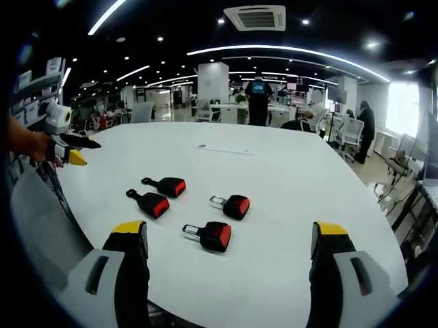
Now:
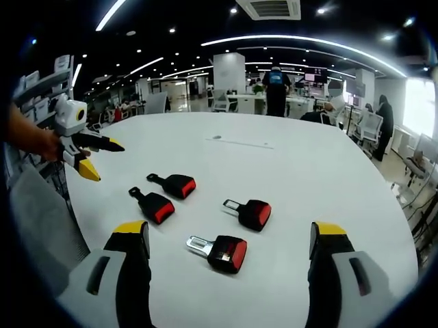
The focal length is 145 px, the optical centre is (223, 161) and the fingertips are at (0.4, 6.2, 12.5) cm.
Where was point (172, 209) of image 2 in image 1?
[167, 205]
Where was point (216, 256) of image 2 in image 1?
[206, 237]
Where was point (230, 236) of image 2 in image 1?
[216, 222]
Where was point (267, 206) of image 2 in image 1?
[246, 199]
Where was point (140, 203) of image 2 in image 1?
[138, 202]
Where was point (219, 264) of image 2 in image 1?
[209, 243]
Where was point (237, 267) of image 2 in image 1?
[224, 245]
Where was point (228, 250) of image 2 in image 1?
[216, 232]
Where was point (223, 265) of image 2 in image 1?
[212, 244]
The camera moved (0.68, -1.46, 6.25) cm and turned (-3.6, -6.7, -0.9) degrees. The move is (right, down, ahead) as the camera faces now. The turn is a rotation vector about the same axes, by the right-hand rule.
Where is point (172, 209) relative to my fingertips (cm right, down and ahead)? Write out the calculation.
In image 1: (167, 205)
Lens distortion: small
Corrected for the turn = (167, 205) rotated by (3.6, 6.7, 0.9) degrees = (186, 193)
Shift in y = 193 - 209 = -16 px
Pixels from centre = 193 - 161 = 32 px
Depth = (focal length * move down - pixels from centre * move ahead) / shift = (145 * (-1.46) - 32 * 6.25) / (-16) = (-211.7 - 200) / (-16) = -411.7 / (-16) = 25.7 cm
Right of the camera ~ -10.0 cm
Down from the camera ~ 9.3 cm
Offset = (right, down, depth) - fingertips = (-10.0, 9.3, 25.7) - (0.4, 6.2, 12.5) = (-10.4, 3.1, 13.2) cm
Would the fingertips close on that exact spot? no
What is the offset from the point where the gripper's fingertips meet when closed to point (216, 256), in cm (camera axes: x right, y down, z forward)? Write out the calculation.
In image 1: (206, 237)
Lens distortion: too large to triangulate
Depth by eye ~ 16.3 cm
Right of the camera ~ -1.0 cm
Down from the camera ~ 12.7 cm
Offset = (right, down, depth) - fingertips = (-1.0, 12.7, 16.3) - (0.4, 6.2, 12.5) = (-1.4, 6.5, 3.8) cm
Would the fingertips close on that exact spot? no
